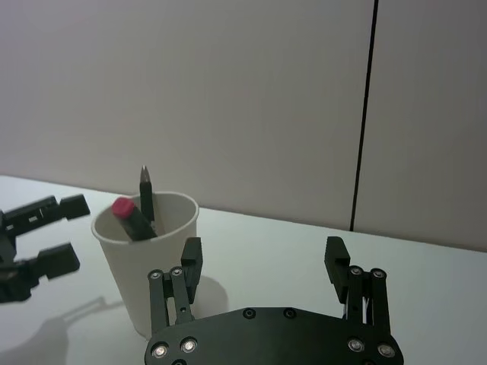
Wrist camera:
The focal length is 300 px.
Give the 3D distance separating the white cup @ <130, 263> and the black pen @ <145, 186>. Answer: The distance is about 83 mm.
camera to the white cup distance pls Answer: Its depth is about 226 mm.
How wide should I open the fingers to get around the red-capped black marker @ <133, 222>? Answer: Roughly 16 mm.
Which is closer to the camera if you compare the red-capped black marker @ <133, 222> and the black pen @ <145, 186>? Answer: Going with the red-capped black marker.
